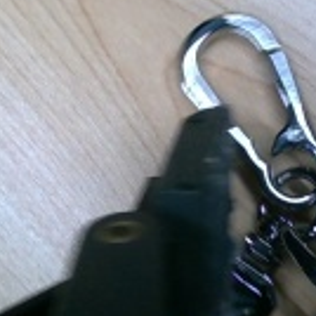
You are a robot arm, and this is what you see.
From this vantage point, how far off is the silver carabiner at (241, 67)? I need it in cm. 11.3
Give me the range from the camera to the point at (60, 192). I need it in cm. 11.8
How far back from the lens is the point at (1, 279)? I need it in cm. 11.9
